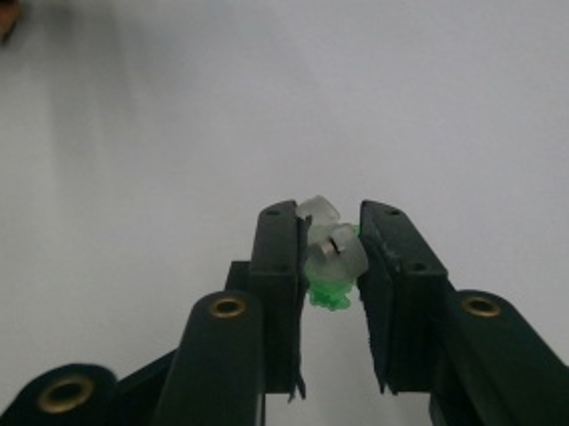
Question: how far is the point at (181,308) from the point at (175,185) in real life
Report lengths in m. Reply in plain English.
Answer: Around 0.059 m.

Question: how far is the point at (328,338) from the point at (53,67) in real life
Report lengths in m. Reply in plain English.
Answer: Around 0.202 m.

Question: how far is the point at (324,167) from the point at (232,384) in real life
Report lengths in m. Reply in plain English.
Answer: Around 0.164 m.

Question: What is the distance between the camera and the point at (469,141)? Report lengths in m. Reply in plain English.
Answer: Somewhere near 0.229 m.

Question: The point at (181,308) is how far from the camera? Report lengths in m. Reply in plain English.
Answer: About 0.167 m from the camera.

